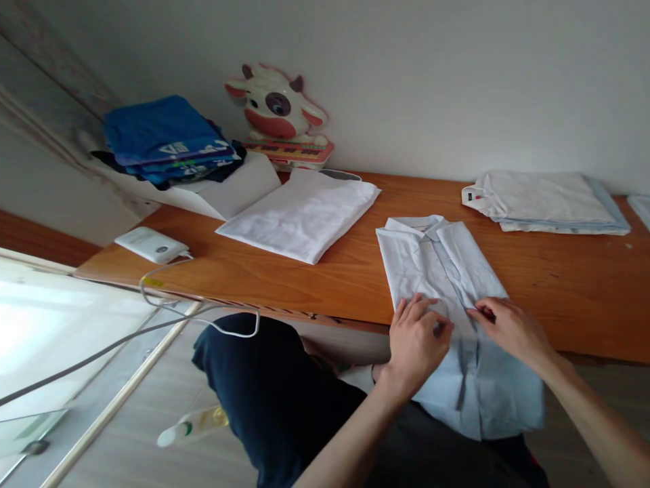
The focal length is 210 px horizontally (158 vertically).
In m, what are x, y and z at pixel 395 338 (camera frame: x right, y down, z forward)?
(0.116, 0.208, 0.327)

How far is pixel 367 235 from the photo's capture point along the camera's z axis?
0.510m

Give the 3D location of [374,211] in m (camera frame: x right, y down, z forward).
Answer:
(0.139, -0.118, 0.563)

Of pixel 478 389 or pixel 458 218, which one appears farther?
pixel 458 218

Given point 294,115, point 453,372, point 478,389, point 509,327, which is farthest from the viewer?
point 294,115

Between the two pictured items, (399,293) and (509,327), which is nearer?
(509,327)

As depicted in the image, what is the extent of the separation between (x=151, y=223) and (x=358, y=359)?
0.835 metres

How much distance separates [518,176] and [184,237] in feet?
3.040

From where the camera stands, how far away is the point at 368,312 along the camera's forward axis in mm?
391

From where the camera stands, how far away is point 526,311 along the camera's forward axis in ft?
0.906

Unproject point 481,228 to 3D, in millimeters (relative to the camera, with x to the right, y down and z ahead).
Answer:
(403, -54, 468)

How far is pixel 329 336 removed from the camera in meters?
0.773

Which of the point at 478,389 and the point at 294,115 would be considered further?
the point at 294,115

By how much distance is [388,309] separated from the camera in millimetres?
384

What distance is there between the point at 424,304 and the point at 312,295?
0.216 meters

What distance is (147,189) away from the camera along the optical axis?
65.1 centimetres

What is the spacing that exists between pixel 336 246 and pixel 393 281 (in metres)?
0.177

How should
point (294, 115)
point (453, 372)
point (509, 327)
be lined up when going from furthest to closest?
point (294, 115) > point (453, 372) > point (509, 327)

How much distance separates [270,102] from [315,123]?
0.111 meters

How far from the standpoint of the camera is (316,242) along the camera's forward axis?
50.3 cm

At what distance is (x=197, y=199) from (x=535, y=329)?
0.724 meters

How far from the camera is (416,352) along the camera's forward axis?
28.9 cm

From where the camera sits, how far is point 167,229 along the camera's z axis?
2.099 ft
